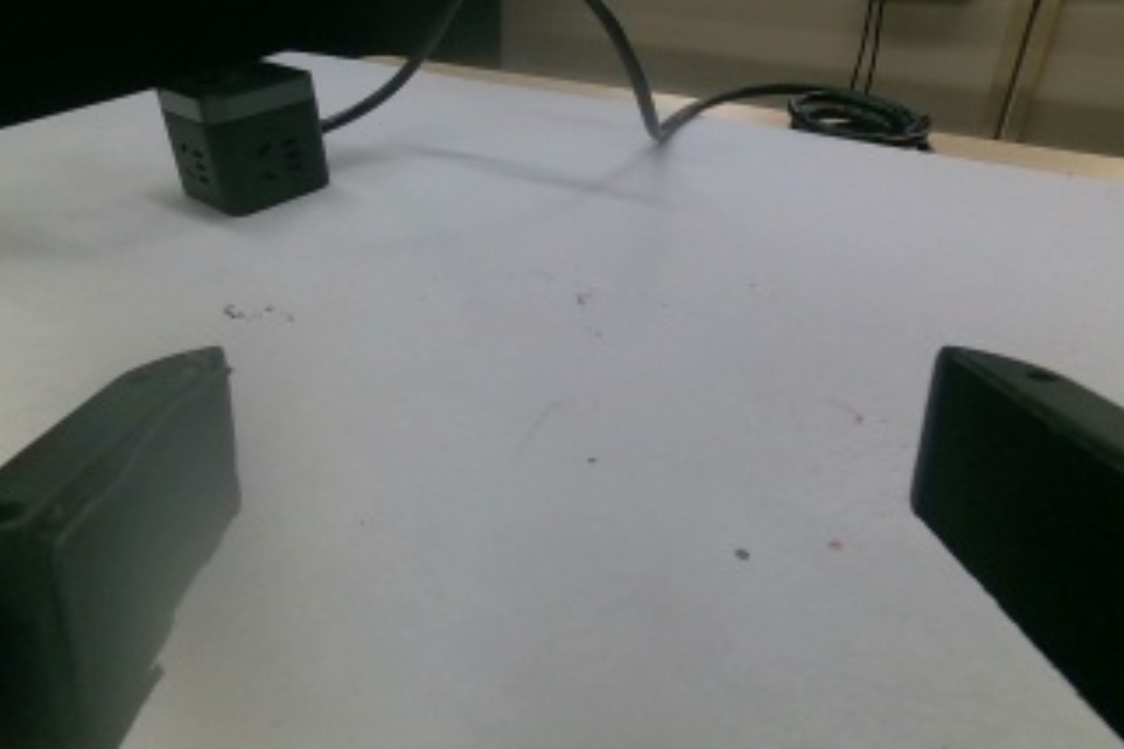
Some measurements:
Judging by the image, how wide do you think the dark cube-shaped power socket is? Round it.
About 7 cm.
